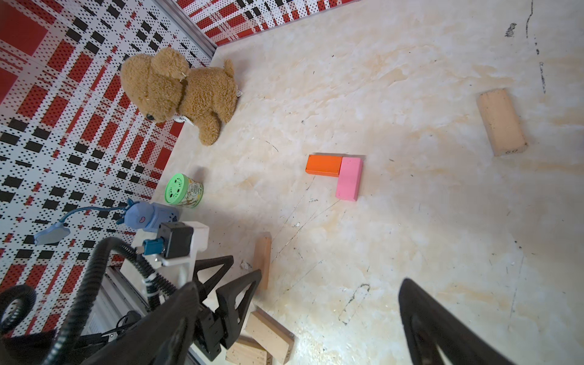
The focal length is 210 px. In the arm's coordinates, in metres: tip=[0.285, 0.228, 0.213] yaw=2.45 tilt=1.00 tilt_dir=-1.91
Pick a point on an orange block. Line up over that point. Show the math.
Orange block: pixel (323, 165)
Going straight down, the gripper lands at: (371, 290)
Gap right in the picture ~ -0.046 m
Gap up in the picture ~ 0.168 m
Picture right, in the arm's axes = (cos(yaw), sin(yaw)) = (cos(2.45), sin(2.45)) = (-0.770, 0.638)
Picture up, in the arm's axes = (-sin(yaw), cos(yaw)) = (-0.638, -0.770)
Move = gap right * picture right + gap up * picture up = -0.046 * (-0.770, 0.638) + 0.168 * (-0.638, -0.770) = (-0.072, -0.159) m
New position = tip + move = (0.285, 0.228) + (-0.072, -0.159) = (0.213, 0.069) m
Distance to move = sqrt((-0.072)**2 + (-0.159)**2) = 0.175 m
Lined up before the move (within 0.02 m)? 0.175 >= 0.02, so no
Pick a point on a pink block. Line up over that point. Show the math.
Pink block: pixel (351, 164)
Going straight down, the gripper lands at: (371, 290)
Gap right in the picture ~ -0.001 m
Gap up in the picture ~ 0.159 m
Picture right, in the arm's axes = (cos(yaw), sin(yaw)) = (cos(2.45), sin(2.45)) = (-0.770, 0.638)
Picture up, in the arm's axes = (-sin(yaw), cos(yaw)) = (-0.638, -0.770)
Move = gap right * picture right + gap up * picture up = -0.001 * (-0.770, 0.638) + 0.159 * (-0.638, -0.770) = (-0.101, -0.123) m
New position = tip + move = (0.285, 0.228) + (-0.101, -0.123) = (0.184, 0.105) m
Distance to move = sqrt((-0.101)**2 + (-0.123)**2) = 0.159 m
Lined up before the move (within 0.02 m)? 0.159 >= 0.02, so no
